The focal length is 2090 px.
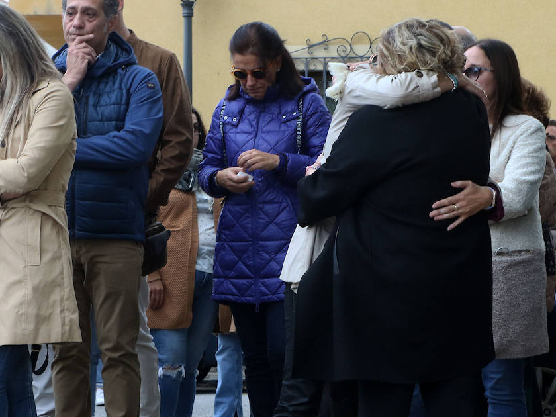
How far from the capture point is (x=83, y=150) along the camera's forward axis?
29.9 ft

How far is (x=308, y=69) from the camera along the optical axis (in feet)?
76.1

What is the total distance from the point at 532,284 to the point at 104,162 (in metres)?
1.93

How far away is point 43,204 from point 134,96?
1.43 metres

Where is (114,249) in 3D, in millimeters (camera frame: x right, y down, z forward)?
(-736, 184, 9412)

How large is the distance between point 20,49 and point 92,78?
51.6 inches

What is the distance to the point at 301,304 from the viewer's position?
7.18 meters

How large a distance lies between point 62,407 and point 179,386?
263cm

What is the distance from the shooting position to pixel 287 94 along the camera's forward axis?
34.7 feet

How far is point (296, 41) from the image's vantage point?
23185mm

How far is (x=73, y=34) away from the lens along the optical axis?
32.3 ft

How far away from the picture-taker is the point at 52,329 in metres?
8.03

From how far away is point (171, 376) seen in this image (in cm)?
1181

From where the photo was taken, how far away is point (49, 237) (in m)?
8.18

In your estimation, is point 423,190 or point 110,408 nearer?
point 423,190

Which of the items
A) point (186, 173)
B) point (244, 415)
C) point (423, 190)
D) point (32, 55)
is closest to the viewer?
point (423, 190)

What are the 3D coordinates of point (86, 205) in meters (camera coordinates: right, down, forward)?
(-0.86, -0.01, 9.32)

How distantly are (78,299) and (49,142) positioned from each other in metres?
1.58

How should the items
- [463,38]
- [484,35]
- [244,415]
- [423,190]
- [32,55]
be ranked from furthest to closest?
[484,35], [244,415], [463,38], [32,55], [423,190]

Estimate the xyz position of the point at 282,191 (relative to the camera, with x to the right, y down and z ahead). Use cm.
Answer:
(2, -8, 1025)

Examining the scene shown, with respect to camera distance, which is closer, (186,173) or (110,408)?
(110,408)

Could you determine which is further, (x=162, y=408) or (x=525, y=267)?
(x=162, y=408)

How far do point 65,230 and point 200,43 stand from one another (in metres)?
15.3
